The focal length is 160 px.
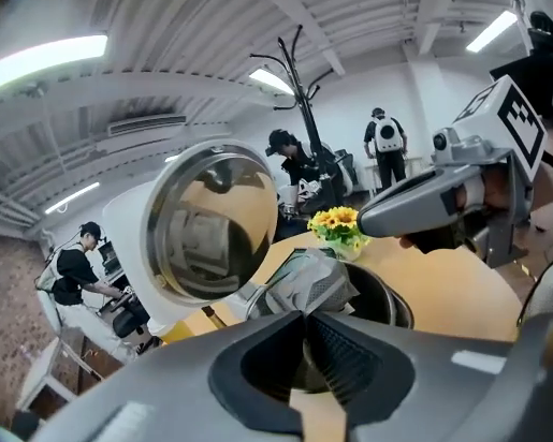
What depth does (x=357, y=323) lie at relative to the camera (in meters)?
0.073

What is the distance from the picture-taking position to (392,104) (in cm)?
219.0

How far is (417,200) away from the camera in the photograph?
90 millimetres

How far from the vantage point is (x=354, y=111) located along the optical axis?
2.615 metres

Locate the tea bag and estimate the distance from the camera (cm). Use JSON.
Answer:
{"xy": [306, 279], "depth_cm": 11.3}

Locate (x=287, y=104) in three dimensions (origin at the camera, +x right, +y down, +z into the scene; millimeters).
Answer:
(163, -2566, 3179)

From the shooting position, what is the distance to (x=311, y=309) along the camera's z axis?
0.102m

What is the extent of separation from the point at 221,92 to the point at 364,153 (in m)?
2.827

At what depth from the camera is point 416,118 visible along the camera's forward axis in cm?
203.9

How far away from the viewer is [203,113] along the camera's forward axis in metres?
3.016

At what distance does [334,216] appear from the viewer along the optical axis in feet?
1.521

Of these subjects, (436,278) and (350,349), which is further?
(436,278)

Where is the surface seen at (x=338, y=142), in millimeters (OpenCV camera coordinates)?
(1240, -1659, 3029)

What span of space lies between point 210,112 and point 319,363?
414.4cm

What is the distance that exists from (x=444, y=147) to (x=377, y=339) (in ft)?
0.580

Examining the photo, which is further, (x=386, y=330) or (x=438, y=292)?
(x=438, y=292)

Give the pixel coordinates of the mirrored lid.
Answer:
(213, 236)

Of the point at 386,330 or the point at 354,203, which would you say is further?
the point at 354,203

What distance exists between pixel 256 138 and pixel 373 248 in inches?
160.77
